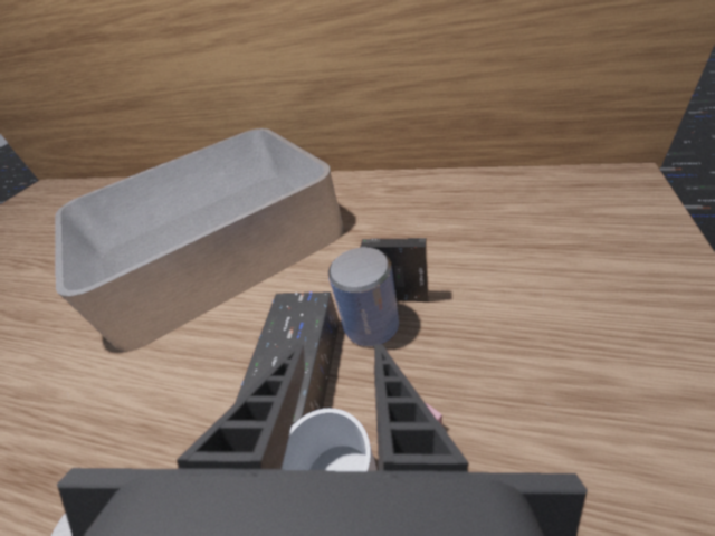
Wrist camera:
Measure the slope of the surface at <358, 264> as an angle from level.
0°
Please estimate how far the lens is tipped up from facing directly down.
48°
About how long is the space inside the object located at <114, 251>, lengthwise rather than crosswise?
39.4 centimetres
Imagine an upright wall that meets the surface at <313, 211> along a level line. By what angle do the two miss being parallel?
0°
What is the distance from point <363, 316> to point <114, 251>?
57.7 centimetres
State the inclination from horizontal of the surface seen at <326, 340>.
90°
